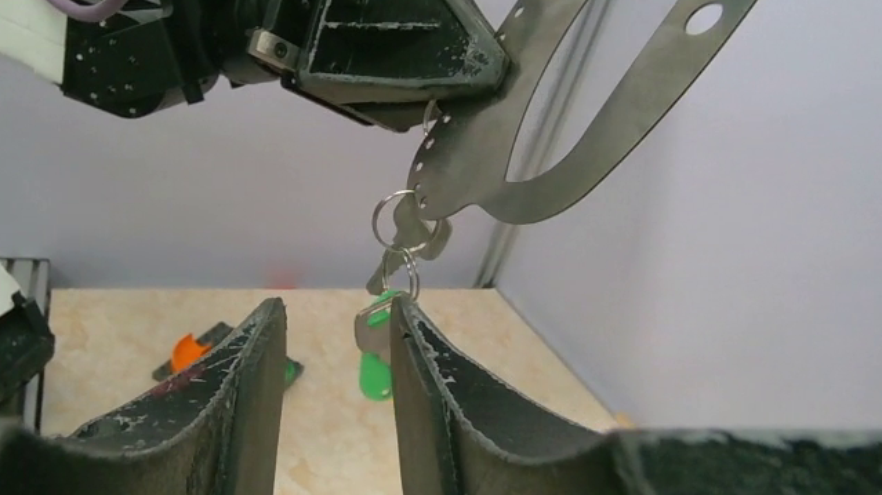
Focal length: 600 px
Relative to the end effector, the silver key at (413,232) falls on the right.
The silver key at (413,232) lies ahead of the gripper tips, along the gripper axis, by 1.9 inches.
